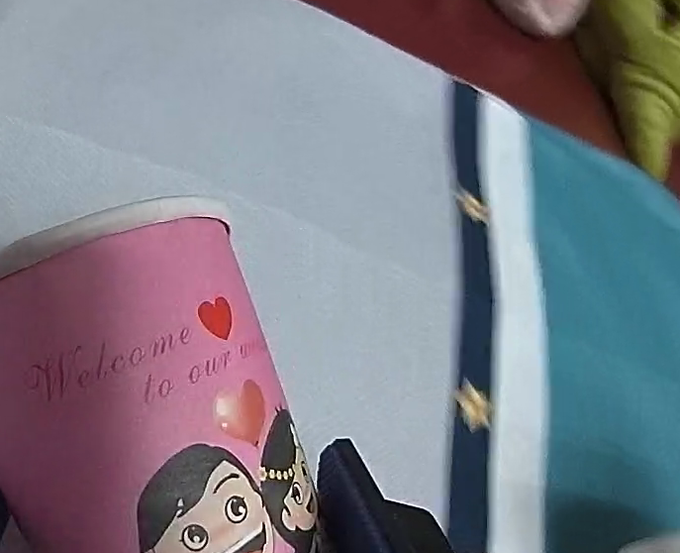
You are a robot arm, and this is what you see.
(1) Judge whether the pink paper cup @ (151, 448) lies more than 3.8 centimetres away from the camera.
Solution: yes
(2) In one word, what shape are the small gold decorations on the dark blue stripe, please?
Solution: Star
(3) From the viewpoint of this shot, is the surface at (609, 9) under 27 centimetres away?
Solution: no
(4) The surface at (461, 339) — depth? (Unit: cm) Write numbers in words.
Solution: twenty-two centimetres
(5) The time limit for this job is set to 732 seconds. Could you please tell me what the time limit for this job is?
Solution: The time limit for this job is 732 seconds.
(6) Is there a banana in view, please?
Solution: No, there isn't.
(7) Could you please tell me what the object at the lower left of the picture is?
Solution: It is a pink paper cup with cartoon figures printed on it.
